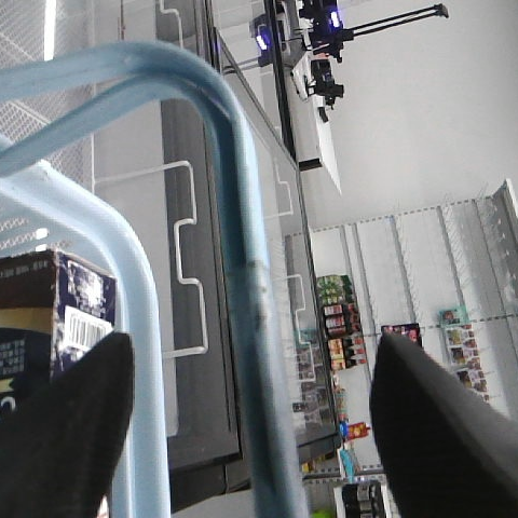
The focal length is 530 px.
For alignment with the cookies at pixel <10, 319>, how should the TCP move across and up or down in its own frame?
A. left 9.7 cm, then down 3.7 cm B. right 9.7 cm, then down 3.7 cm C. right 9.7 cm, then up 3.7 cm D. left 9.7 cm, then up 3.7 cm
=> A
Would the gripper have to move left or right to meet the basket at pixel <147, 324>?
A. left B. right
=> A
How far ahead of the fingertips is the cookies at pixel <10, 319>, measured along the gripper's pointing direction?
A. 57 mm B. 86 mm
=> B
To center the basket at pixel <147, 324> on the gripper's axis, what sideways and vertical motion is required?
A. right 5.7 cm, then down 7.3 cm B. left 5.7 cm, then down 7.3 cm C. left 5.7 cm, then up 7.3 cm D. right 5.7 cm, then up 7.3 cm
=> B
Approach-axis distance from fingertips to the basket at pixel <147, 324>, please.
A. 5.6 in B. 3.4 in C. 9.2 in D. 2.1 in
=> A
